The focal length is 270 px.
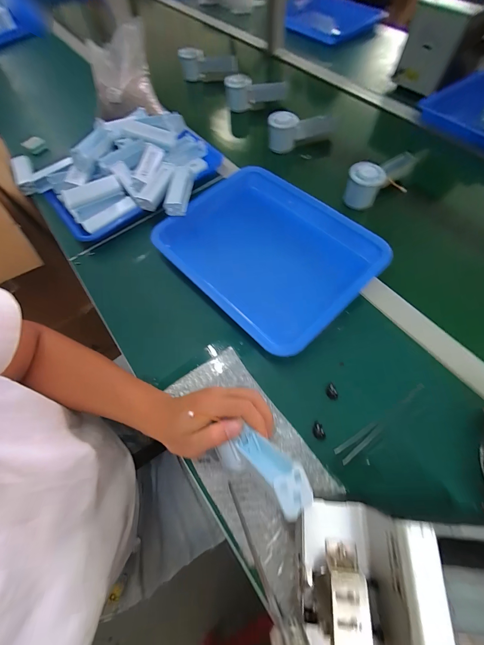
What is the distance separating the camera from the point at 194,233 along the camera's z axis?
1.845 feet

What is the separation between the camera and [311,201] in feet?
1.558

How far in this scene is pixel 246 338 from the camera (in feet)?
1.289

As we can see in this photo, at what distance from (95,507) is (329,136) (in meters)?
0.785

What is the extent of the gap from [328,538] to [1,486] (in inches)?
10.45

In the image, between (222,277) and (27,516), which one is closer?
(27,516)

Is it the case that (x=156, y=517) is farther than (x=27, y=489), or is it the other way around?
(x=156, y=517)

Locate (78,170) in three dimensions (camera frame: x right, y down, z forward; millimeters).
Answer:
(-311, -291, 508)

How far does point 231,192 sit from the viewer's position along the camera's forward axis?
51.8cm

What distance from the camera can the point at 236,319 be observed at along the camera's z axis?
0.386 m

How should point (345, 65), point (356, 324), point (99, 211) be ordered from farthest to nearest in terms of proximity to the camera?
1. point (345, 65)
2. point (99, 211)
3. point (356, 324)

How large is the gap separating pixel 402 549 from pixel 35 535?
283 millimetres

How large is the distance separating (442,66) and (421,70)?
4.4cm

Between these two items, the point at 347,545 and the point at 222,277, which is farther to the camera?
the point at 222,277

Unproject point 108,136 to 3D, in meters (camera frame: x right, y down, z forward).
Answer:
(-0.269, -0.376, 0.538)

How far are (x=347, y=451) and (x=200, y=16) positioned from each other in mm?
1558

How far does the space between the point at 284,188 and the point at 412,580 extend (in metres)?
0.510

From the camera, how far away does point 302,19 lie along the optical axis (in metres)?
1.015

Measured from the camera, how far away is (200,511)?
45.3cm

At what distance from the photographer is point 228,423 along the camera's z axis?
27.0cm

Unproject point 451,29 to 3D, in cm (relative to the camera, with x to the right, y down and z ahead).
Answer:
(45.2, -63.1, 57.4)

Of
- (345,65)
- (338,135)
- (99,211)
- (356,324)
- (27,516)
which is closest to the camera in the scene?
(27,516)

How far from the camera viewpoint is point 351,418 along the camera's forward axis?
338 millimetres
